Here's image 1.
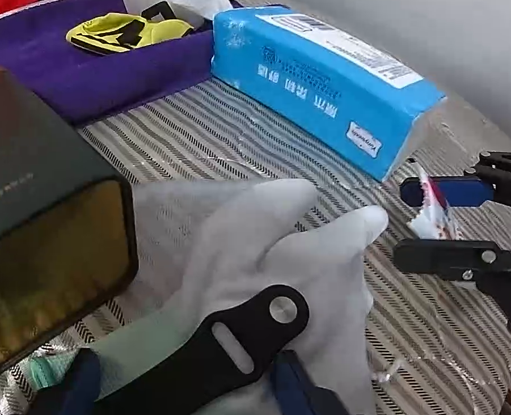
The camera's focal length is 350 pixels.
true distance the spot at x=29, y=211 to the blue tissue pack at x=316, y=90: 18.0 centimetres.
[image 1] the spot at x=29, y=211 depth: 7.5 centimetres.
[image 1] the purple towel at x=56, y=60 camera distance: 24.9 centimetres.
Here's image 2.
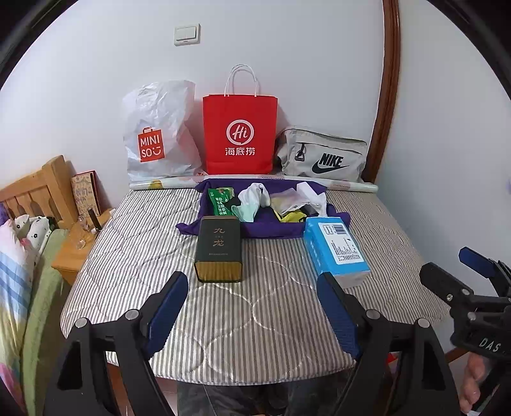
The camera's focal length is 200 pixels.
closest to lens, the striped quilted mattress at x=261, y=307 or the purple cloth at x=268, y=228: The striped quilted mattress.
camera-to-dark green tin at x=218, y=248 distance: 32.4 centimetres.
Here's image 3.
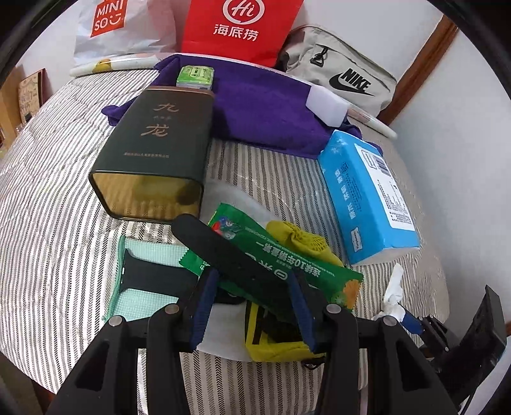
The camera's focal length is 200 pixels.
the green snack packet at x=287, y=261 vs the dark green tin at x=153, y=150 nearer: The dark green tin.
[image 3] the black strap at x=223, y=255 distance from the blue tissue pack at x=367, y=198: 14.2 centimetres.
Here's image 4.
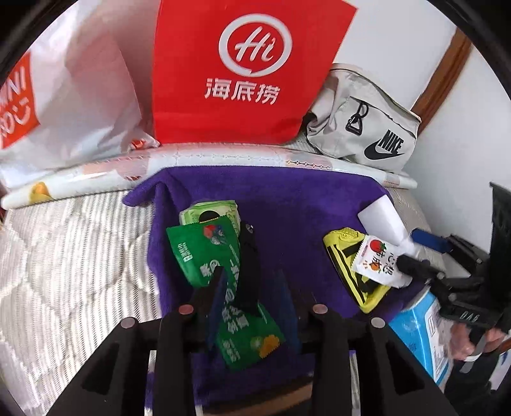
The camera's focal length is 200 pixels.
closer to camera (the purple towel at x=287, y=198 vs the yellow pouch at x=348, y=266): The yellow pouch.
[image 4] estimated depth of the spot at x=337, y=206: 26.7 centimetres.
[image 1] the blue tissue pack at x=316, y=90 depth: 20.8 centimetres.
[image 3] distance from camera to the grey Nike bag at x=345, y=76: 33.8 centimetres.
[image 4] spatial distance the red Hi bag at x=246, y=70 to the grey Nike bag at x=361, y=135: 22.4 centimetres.
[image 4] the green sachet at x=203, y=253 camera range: 14.6 centimetres.
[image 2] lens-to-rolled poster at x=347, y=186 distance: 62.5 centimetres.
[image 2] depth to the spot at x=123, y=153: 64.2 centimetres.
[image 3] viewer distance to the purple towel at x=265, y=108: 27.4 centimetres.
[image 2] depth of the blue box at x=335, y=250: 34.0 centimetres.
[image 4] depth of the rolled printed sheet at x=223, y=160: 20.5 centimetres.
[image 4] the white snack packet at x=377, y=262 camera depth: 18.5 centimetres.
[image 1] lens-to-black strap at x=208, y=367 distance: 10.6 centimetres.
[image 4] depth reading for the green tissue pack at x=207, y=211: 17.3 centimetres.
